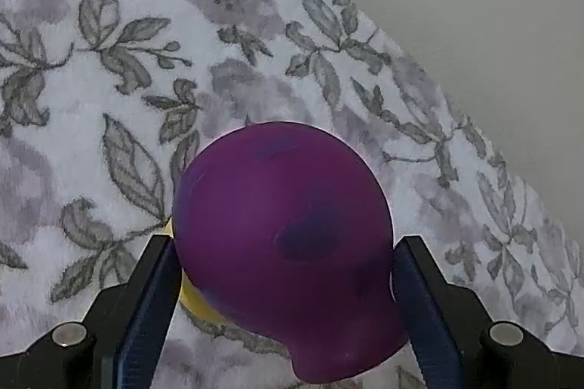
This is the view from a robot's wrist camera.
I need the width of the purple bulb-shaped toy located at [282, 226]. Roughly 5.0cm.
